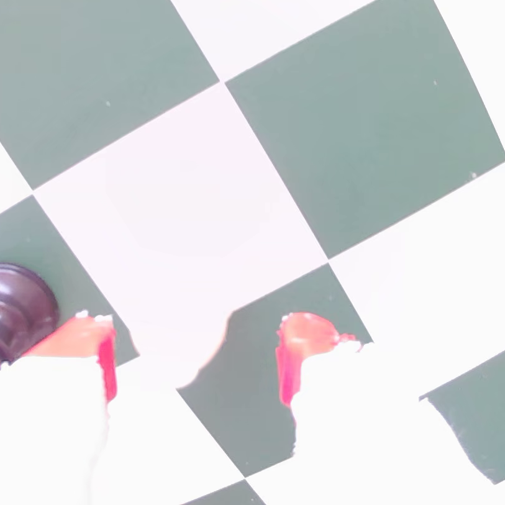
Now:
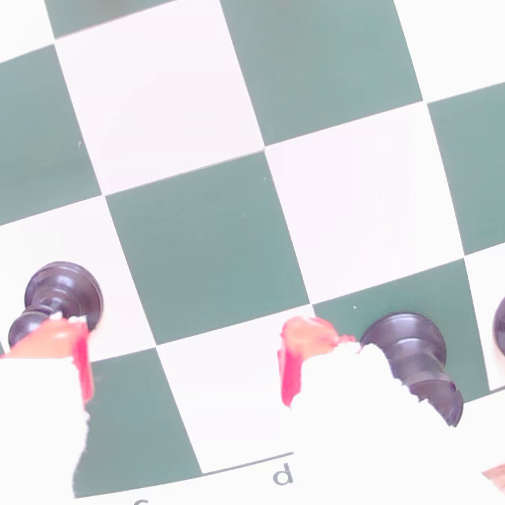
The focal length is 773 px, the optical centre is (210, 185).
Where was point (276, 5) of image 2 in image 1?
[221, 353]
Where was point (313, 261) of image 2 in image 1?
out of view
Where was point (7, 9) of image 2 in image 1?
out of view
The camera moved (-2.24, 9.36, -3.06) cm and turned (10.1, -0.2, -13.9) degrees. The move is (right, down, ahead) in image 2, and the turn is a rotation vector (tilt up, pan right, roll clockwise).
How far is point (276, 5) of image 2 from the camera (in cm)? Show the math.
In image 1: (221, 353)
Lens distortion: too large to triangulate
Estimated depth ≈ 16.2 cm
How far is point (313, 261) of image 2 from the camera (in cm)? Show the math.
In image 1: out of view, so can't triangulate
Estimated depth ≈ 17.0 cm
